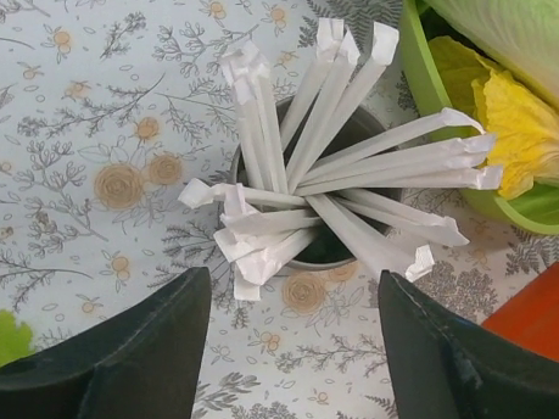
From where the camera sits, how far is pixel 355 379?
416 mm

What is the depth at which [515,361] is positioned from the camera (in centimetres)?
7.8

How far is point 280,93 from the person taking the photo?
1.473 ft

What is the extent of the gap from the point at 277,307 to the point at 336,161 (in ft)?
0.531

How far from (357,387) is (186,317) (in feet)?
1.105

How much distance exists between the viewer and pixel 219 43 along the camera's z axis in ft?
1.467

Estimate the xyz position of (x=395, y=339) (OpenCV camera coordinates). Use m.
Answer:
(0.030, 0.034, 0.123)

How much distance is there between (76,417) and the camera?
0.201ft

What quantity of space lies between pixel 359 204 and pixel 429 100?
0.159 metres

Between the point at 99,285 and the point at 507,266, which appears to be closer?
the point at 99,285

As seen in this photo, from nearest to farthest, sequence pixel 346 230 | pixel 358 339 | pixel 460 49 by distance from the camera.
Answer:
pixel 346 230 < pixel 460 49 < pixel 358 339

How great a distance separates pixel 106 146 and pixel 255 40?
0.549 ft

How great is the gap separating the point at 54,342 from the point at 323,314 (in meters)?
0.222

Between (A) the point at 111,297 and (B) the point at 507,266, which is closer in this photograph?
(A) the point at 111,297

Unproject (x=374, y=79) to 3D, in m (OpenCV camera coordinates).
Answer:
(0.054, -0.073, 0.271)

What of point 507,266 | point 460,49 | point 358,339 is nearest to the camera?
point 460,49

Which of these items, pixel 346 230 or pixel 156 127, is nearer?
pixel 346 230

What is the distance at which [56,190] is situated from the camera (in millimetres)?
401

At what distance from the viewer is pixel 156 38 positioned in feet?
1.435

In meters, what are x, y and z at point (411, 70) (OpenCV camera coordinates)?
(0.120, -0.126, 0.432)

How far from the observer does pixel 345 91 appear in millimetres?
279

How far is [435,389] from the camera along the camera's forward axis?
0.087 metres

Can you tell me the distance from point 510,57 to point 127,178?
0.326 m
